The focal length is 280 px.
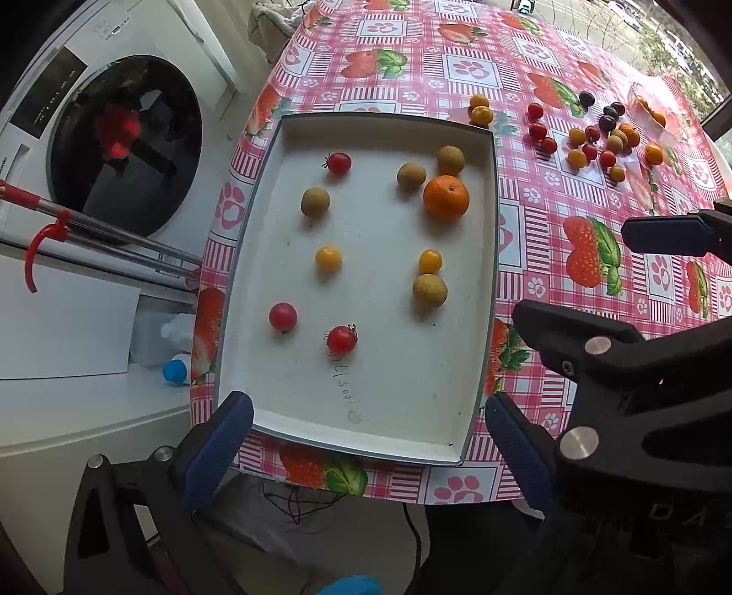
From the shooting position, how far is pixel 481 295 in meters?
0.23

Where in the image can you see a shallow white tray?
(480, 403)

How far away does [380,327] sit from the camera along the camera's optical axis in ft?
0.79

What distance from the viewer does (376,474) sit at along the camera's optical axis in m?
0.23

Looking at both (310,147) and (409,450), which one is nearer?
(409,450)

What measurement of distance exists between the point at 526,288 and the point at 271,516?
3.354ft

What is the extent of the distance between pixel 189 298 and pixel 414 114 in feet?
3.09

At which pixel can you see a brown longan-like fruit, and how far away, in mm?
(429, 291), 220 mm

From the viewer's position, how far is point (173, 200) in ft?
2.11

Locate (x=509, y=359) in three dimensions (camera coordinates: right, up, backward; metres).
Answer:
(0.129, -0.043, -0.232)

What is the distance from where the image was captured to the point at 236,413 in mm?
89

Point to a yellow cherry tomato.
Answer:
[429,261]

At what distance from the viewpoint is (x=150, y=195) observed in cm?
55.4

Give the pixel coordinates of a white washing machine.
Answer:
(123,150)

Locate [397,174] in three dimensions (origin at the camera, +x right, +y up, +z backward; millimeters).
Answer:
(28, 128, -239)

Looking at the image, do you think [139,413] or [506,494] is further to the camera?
[139,413]

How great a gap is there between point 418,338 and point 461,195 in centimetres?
12.8

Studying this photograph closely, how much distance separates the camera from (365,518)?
2.469 ft

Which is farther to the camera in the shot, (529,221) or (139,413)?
(139,413)

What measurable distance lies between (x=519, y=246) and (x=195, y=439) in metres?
0.28

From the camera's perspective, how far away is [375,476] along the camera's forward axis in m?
0.23
